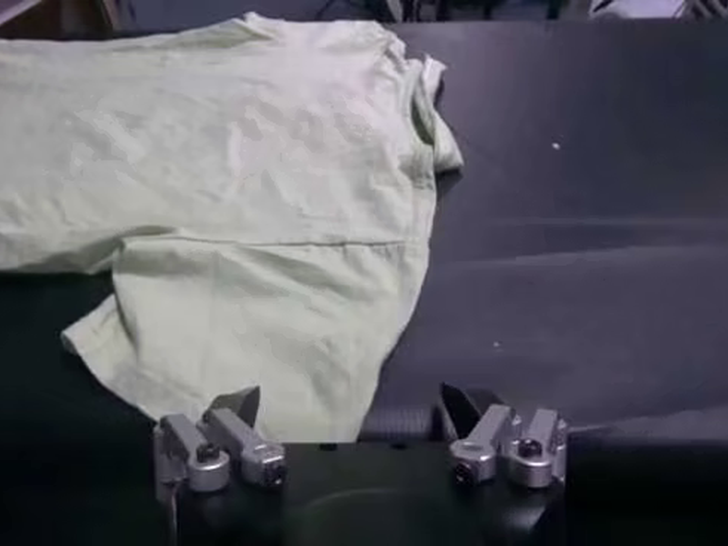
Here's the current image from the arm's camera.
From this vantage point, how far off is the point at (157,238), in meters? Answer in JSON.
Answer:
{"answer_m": 0.301}
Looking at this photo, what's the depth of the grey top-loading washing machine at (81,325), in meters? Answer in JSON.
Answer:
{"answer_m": null}
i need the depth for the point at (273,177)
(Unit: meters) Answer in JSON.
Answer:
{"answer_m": 0.365}
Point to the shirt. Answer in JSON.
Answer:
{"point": [237, 223]}
